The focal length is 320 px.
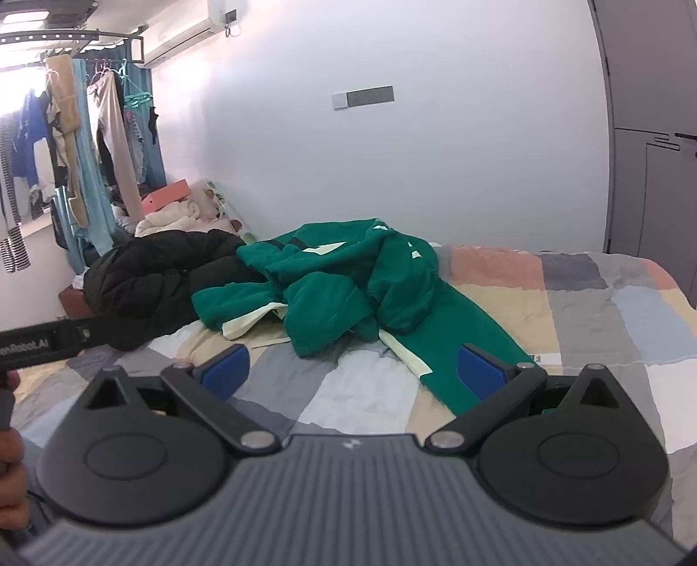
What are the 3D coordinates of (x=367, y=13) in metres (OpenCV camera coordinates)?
(0.078, -1.439, 1.403)

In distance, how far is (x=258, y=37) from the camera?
1.588 m

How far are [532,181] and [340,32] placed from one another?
1.374m

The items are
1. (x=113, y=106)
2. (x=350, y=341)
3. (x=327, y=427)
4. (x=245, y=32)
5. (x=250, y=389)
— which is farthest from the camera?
(x=245, y=32)

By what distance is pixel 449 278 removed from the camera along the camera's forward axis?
745mm

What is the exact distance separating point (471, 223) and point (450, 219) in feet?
0.409

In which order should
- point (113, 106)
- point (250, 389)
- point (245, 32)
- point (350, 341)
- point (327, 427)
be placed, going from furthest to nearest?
point (245, 32) → point (113, 106) → point (350, 341) → point (250, 389) → point (327, 427)

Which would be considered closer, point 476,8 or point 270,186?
point 476,8

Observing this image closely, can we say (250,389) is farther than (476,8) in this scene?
No

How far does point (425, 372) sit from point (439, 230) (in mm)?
1464

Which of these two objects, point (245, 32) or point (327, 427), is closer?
point (327, 427)

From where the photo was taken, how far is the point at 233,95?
1.802 meters

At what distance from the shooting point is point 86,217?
49.64 inches

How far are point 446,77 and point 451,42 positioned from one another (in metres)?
0.221

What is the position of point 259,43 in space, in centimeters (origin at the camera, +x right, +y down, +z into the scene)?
(-59.0, -141.6, 160.9)

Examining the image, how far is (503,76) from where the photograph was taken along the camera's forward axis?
1.377 metres

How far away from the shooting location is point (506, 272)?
0.709 meters

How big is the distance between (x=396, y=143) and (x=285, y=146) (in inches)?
26.92

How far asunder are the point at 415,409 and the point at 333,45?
1.858 metres

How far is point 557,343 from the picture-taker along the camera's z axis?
19.79 inches

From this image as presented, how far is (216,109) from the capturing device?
1866 millimetres

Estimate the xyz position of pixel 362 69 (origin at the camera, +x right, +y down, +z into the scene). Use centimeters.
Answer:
(4.6, -111.9, 156.2)

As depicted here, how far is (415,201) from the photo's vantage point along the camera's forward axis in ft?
5.932
